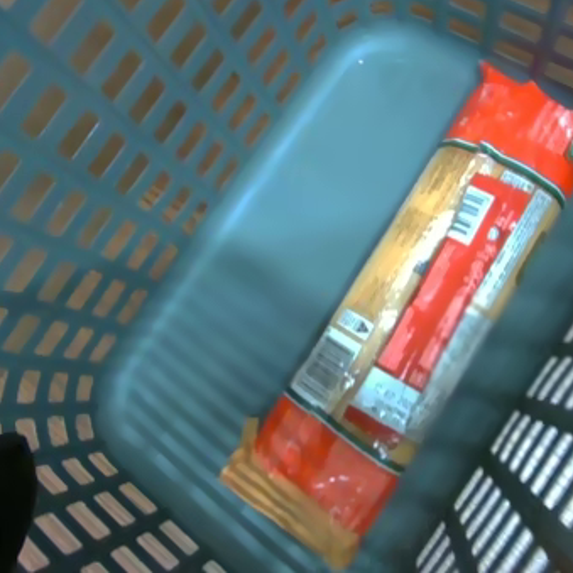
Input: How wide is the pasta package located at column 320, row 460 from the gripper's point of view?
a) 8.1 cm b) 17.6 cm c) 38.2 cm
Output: a) 8.1 cm
